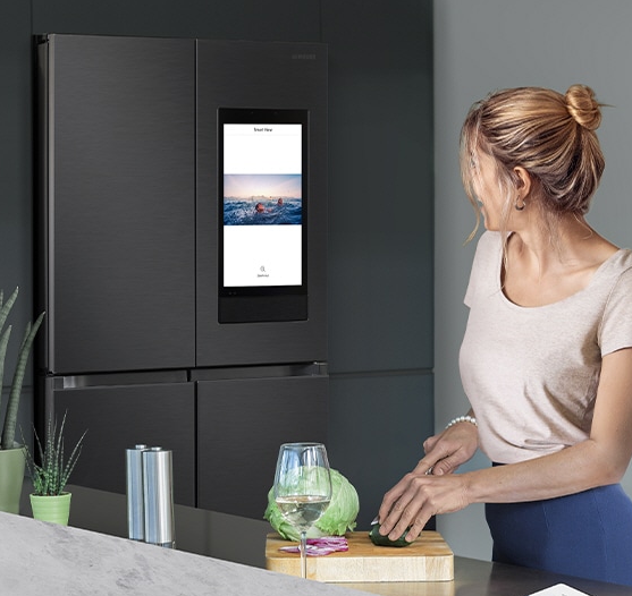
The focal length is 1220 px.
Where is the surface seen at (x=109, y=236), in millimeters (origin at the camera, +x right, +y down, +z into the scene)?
(-621, -186, 3645)

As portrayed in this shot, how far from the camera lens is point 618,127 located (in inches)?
145

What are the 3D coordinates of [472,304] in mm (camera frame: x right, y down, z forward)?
(309, 12, 2412)

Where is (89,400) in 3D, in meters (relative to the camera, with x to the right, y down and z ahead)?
(-0.68, 0.31, 3.61)

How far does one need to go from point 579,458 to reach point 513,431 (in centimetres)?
23

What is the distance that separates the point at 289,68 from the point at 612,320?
80.3 inches

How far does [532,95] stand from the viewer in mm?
2178

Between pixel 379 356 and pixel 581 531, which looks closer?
pixel 581 531

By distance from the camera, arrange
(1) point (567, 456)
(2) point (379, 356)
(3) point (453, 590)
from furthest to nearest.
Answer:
(2) point (379, 356) → (1) point (567, 456) → (3) point (453, 590)

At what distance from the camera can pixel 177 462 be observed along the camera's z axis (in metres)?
3.75

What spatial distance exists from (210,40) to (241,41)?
0.10 m

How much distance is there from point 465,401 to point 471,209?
0.67 m

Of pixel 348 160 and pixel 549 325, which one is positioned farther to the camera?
pixel 348 160

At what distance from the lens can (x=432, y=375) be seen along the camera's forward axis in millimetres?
4344

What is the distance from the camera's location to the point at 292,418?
391 cm

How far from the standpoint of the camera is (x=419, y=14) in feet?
13.9

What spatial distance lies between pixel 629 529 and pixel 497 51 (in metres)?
2.27

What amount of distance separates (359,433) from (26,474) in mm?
1143

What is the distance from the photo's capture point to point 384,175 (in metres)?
4.21

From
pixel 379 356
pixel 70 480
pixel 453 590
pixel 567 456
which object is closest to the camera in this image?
pixel 453 590

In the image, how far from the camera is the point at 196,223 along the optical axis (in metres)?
3.74

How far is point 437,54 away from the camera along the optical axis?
427 cm
